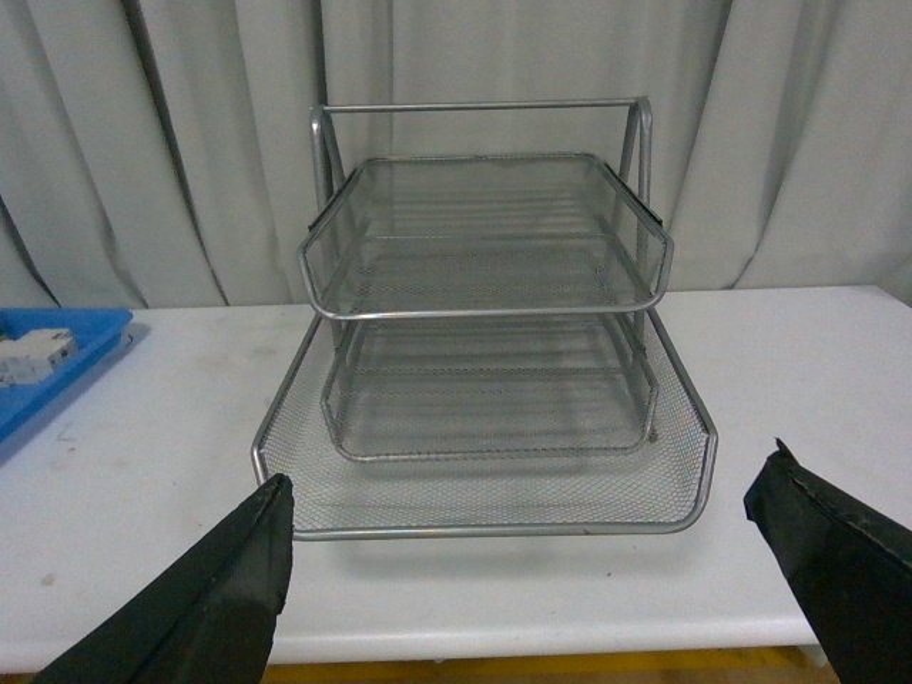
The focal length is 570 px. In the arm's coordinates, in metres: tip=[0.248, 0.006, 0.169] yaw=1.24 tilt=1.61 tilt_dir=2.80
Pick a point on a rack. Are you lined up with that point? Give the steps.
Rack: at (485, 529)
Spot straight below the gripper: below the image
Error right in the image ~ 0.002 m
Error up in the image ~ 0.150 m
Image right, in the arm's axes = (cos(yaw), sin(yaw)) = (cos(1.24), sin(1.24)) = (0.325, 0.946)
Image up, in the arm's axes = (-sin(yaw), cos(yaw)) = (-0.946, 0.325)
Move = error right * image right + error up * image up = 0.002 * (0.325, 0.946) + 0.150 * (-0.946, 0.325) = (-0.141, 0.051) m
Goal = tip + move = (0.248, 0.006) + (-0.141, 0.051) = (0.107, 0.057) m
Distance to move = sqrt((-0.141)**2 + 0.051**2) = 0.150 m
Lined up (within 0.02 m)? 0.150 >= 0.02, so no
